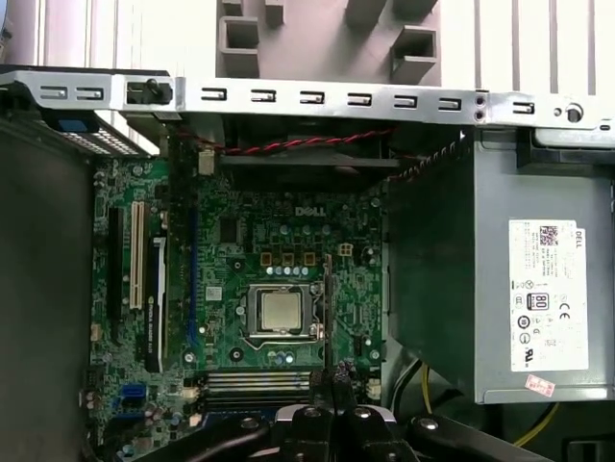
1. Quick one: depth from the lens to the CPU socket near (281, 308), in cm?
Its depth is about 32.1 centimetres.
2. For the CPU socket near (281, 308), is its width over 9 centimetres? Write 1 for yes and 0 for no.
0
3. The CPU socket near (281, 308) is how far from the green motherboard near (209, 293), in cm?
Approximately 6.1 centimetres.
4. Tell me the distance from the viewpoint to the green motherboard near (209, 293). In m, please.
The camera is 0.322 metres from the green motherboard near (209, 293).
